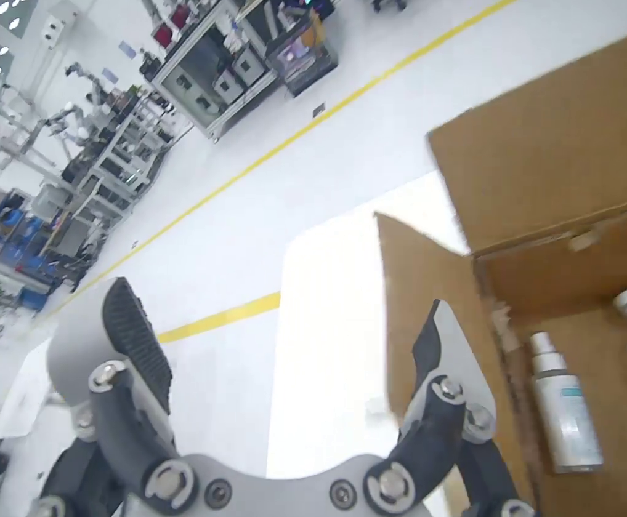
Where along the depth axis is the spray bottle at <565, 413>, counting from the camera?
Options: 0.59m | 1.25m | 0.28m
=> 0.28m
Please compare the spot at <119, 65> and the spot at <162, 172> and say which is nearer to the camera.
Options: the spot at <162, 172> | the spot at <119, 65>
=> the spot at <162, 172>
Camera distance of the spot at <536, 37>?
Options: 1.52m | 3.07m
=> 1.52m
